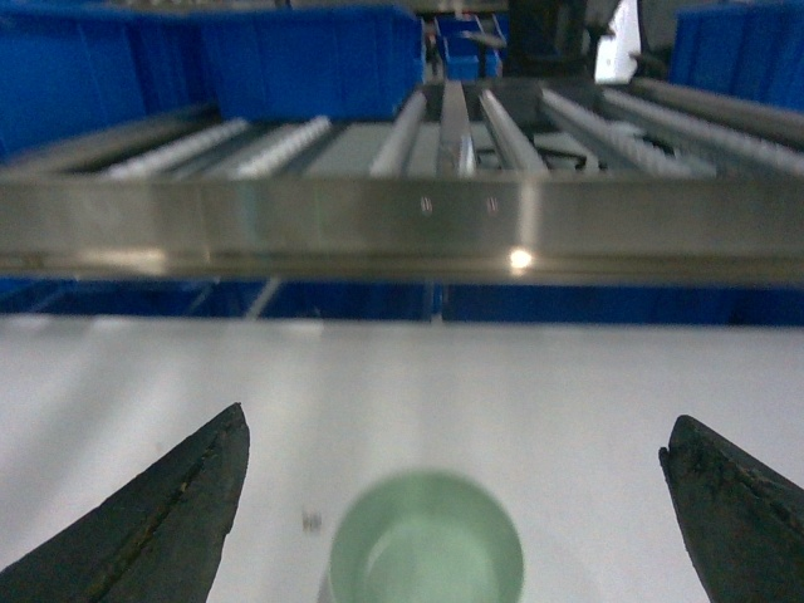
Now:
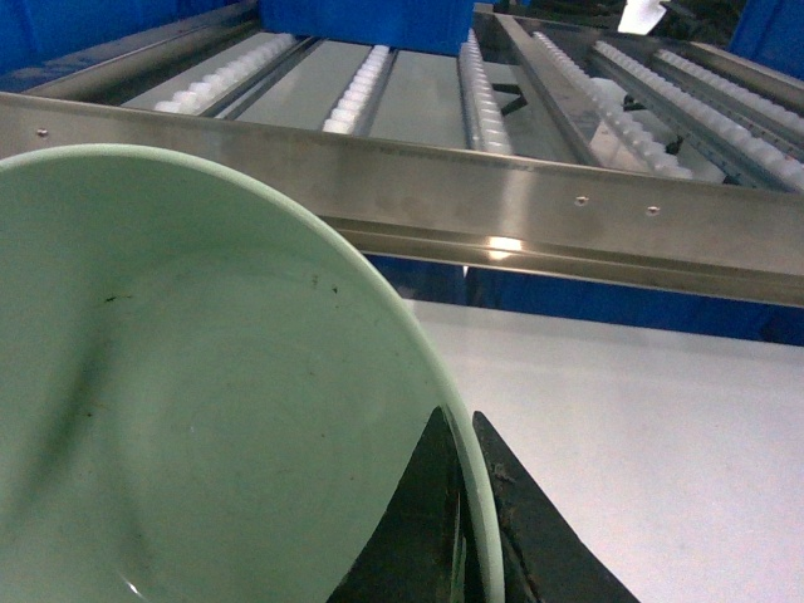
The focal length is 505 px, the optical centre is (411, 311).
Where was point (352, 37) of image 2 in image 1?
[295, 113]
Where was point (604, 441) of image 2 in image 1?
[484, 427]
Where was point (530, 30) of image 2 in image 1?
[477, 93]
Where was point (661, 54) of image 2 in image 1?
[603, 94]
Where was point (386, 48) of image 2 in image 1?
[325, 118]
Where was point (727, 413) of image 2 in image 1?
[616, 395]
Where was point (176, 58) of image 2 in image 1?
[132, 147]
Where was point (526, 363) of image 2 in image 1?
[421, 366]
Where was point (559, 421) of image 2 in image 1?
[443, 413]
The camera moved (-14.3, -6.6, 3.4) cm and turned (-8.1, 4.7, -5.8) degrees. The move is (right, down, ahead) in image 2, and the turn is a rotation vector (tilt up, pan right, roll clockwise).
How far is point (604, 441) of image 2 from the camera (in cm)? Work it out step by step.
Same point in image 1: (484, 427)
Lens distortion: small
Corrected for the turn = (484, 427) rotated by (8.1, -4.7, 5.8) degrees = (433, 358)
Disparity in x = 433 - 604 = -171 px
Pixels from centre = 433 - 411 = 22 px
Depth = (focal length · move right - pixels from centre · move ahead) / disparity = (505 · (-14.3) - 22 · 3.4) / (-171) = (-7221.5 - 74.8) / (-171) = -7296.3 / (-171) = 42.7 cm
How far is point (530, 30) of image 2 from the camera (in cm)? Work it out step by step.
Same point in image 1: (477, 93)
Lens distortion: small
Corrected for the turn = (477, 93) rotated by (8.1, -4.7, 5.8) degrees = (465, 11)
Disparity in x = 465 - 530 = -65 px
Pixels from centre = 465 - 411 = 54 px
Depth = (focal length · move right - pixels from centre · move ahead) / disparity = (505 · (-14.3) - 54 · 3.4) / (-65) = (-7221.5 - 183.6) / (-65) = -7405.1 / (-65) = 113.9 cm
